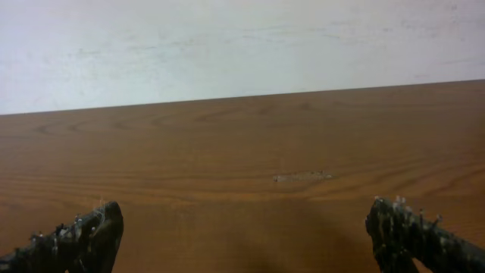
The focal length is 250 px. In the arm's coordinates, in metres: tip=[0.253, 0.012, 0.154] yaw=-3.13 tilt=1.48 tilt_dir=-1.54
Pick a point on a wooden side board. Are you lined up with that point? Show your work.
Wooden side board: at (184, 159)
Going straight down, the gripper lands: below the picture
Offset right in the picture ≈ -0.118 m
Offset up in the picture ≈ 0.276 m
Picture right, in the arm's axes = (cos(yaw), sin(yaw)) = (cos(-3.13), sin(-3.13)) = (-1.000, -0.012)
Picture up, in the arm's axes = (-sin(yaw), cos(yaw)) = (0.012, -1.000)
Move = offset right · picture right + offset up · picture up = -0.118 · (-1.000, -0.012) + 0.276 · (0.012, -1.000) = (0.121, -0.275) m
Goal = tip + move = (0.253, 0.012) + (0.121, -0.275) = (0.374, -0.263) m
Distance to move = √(0.121² + (-0.275)²) = 0.300 m
Lined up (within 0.02 m)? 0.300 ≥ 0.02, so no
